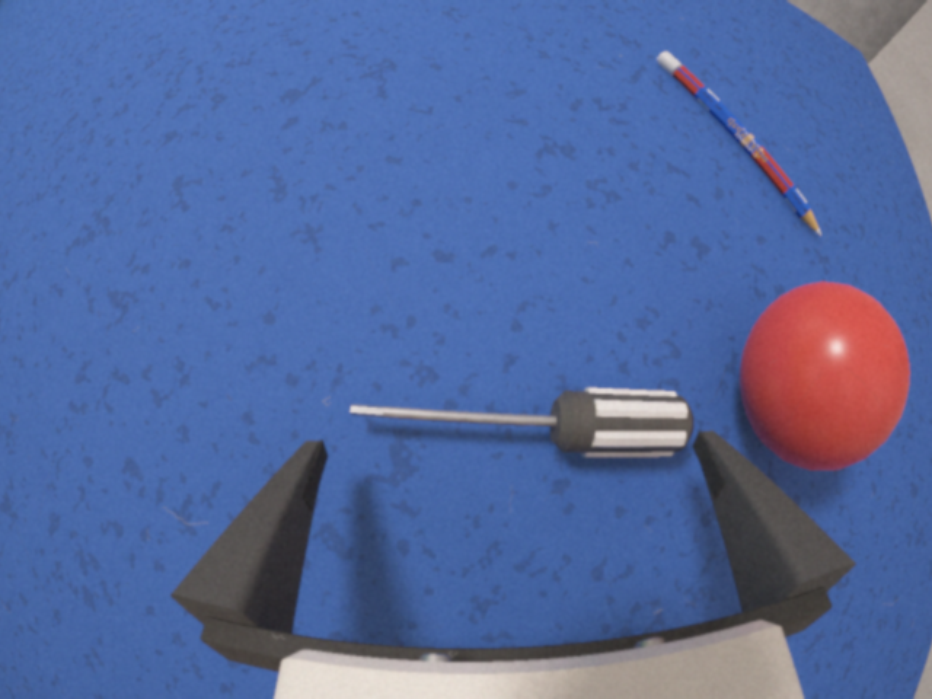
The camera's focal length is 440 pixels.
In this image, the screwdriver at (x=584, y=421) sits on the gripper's right.
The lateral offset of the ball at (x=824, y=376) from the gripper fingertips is 0.09 m to the right.
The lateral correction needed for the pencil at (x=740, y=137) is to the right.
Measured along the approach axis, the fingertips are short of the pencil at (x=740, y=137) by 0.13 m.
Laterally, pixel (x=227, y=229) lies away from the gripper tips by 0.11 m to the left.
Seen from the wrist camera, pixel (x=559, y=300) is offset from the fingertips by 0.02 m to the right.
